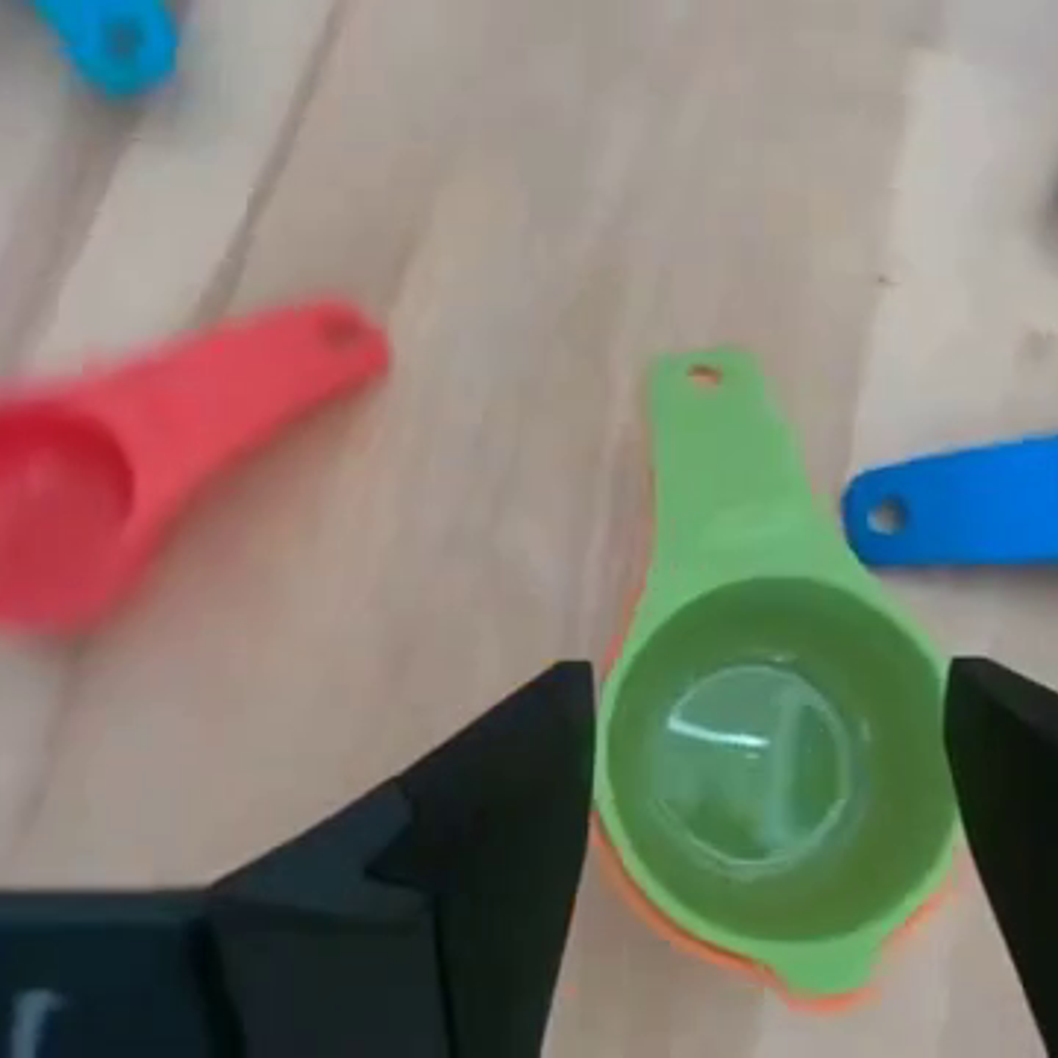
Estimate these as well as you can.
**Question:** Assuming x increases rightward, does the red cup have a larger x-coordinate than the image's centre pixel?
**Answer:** no

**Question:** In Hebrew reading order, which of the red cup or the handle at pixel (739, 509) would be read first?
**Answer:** the handle

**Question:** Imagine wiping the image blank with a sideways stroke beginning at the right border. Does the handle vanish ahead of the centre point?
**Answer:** yes

